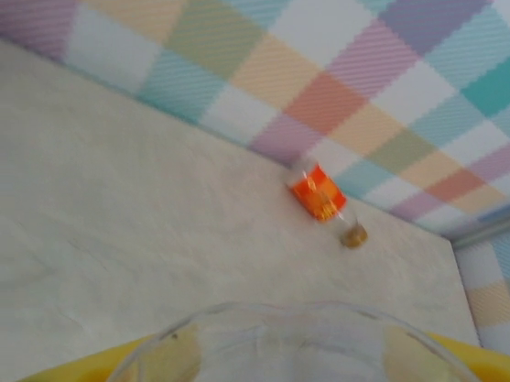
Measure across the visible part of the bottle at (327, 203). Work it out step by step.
True size ≈ 5.6 cm
Endpoints: (313, 216), (341, 192)
Apparent size = sqrt((341 - 313)^2 + (216 - 192)^2) = 37 px
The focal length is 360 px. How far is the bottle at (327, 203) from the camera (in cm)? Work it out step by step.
Depth = focal length * true size / apparent size = 360 * 5.6 / 37 = 54.5 cm
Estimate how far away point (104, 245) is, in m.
0.36
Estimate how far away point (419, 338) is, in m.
0.08
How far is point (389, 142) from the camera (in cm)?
57.8
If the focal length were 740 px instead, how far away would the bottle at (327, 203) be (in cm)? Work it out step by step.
Depth = focal length * true size / apparent size = 740 * 5.6 / 37 = 112.0 cm
